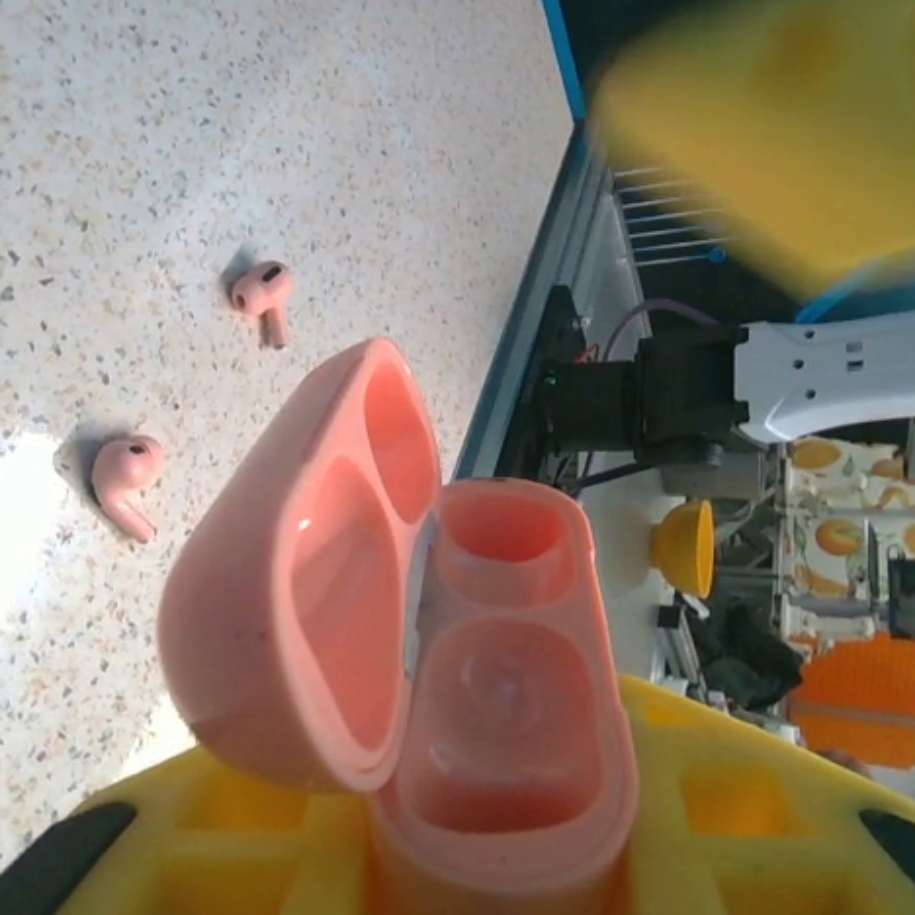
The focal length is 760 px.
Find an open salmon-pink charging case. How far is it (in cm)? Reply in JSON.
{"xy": [503, 702], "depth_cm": 6.7}
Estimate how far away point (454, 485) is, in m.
0.093
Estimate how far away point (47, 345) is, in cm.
20.1
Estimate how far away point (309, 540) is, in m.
0.062
